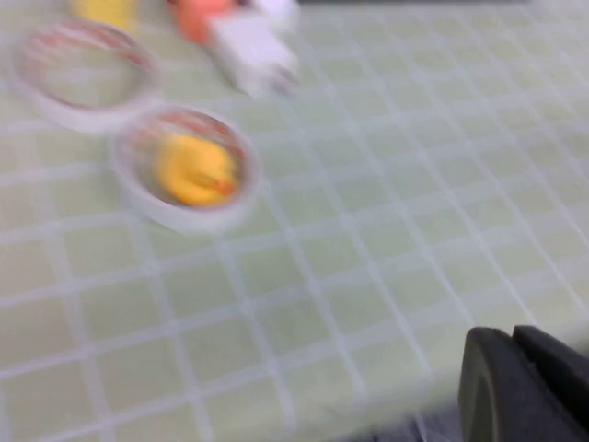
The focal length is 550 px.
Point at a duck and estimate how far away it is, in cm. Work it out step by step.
Pixel: (193, 171)
Edges: (185, 203), (206, 140)
Apparent size = √((206 - 185)² + (203 - 140)²) = 66 px
True size ≈ 4.3 cm
Depth = focal length · true size / apparent size = 550 · 4.3 / 66 = 35.8 cm
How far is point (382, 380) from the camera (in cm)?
34.1
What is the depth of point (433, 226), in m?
0.414
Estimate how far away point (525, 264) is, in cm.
41.6
